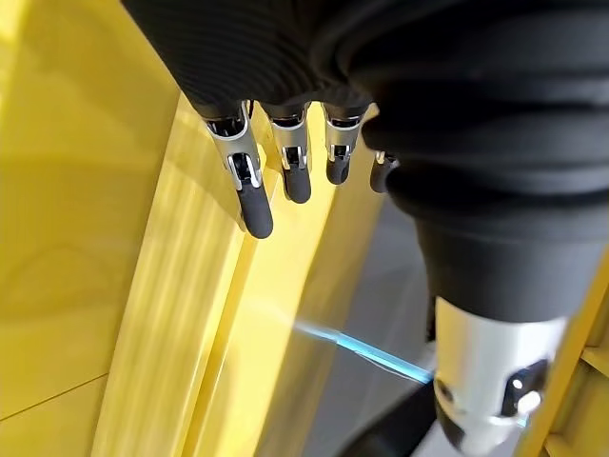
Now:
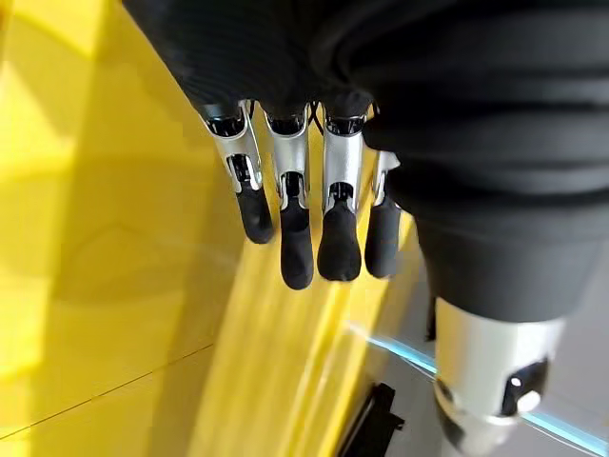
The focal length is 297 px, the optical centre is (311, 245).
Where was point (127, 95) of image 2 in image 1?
[61, 87]
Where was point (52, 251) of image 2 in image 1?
out of view
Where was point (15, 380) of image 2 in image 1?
out of view
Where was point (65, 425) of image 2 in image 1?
out of view
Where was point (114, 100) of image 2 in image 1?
[45, 91]
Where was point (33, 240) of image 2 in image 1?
out of view
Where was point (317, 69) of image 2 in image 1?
on the gripper
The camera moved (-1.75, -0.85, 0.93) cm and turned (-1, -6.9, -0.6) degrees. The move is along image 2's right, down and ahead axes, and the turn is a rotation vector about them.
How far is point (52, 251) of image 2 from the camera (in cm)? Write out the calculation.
Match in image 1: out of view, so can't triangulate
Estimated depth ≈ 25.0 cm
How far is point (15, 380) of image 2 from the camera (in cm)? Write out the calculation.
Match in image 1: out of view, so can't triangulate
Estimated depth ≈ 25.1 cm
